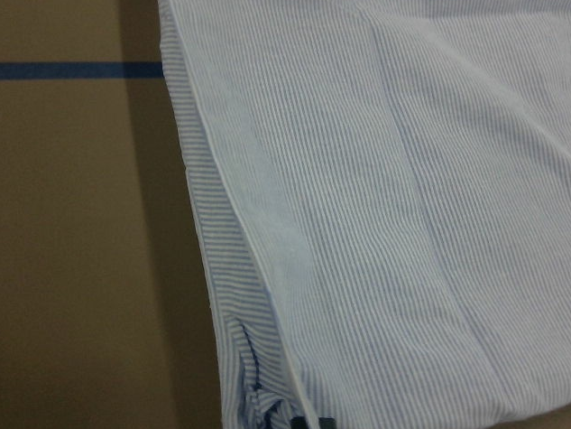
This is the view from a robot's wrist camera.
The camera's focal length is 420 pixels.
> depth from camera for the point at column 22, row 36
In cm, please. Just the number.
21.7
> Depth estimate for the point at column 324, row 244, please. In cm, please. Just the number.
20.0
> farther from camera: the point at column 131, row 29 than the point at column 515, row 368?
Yes.
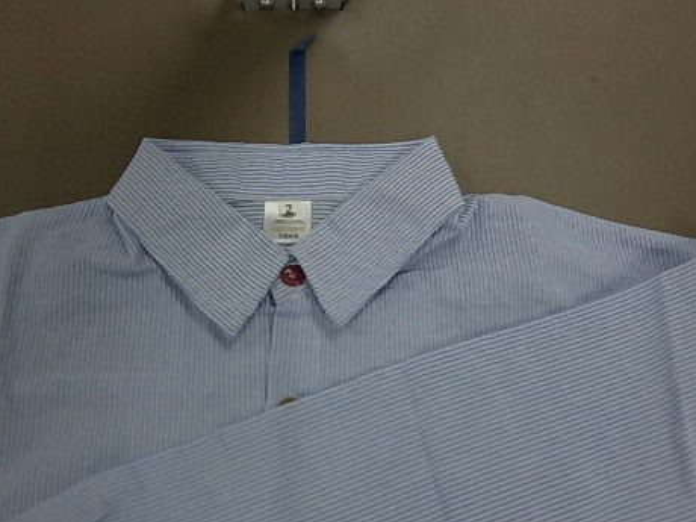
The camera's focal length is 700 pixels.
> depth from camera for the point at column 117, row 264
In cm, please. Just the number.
37.4
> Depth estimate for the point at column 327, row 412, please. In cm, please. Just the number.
35.0
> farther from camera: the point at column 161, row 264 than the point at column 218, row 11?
No.
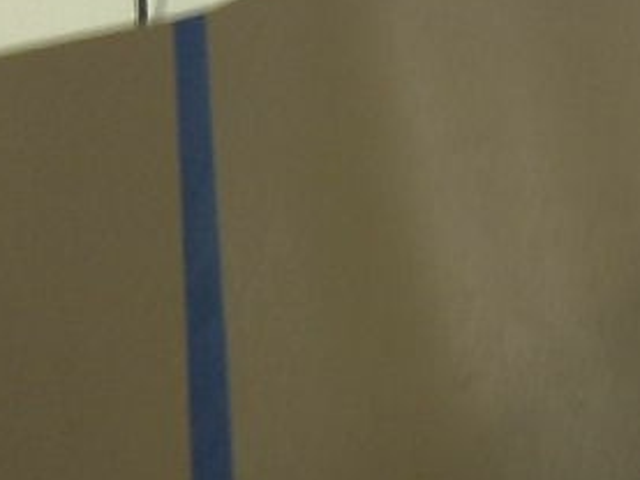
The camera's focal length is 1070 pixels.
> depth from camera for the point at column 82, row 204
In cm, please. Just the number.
29.7
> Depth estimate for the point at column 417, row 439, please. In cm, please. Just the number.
24.3
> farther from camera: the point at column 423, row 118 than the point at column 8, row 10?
No.
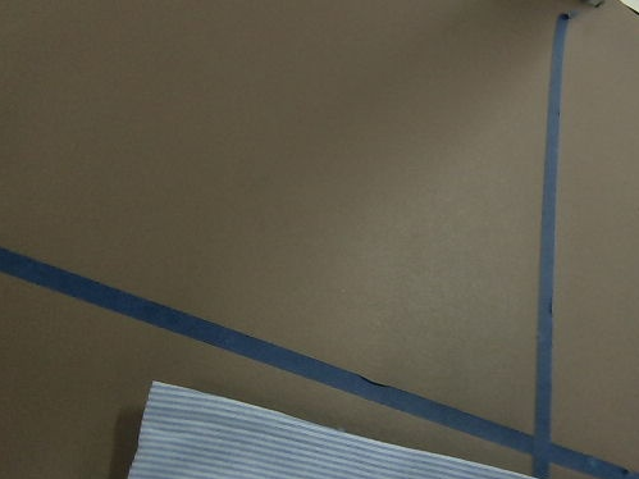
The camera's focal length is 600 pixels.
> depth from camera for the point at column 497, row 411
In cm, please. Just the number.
29.4
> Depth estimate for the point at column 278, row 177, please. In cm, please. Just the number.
31.7
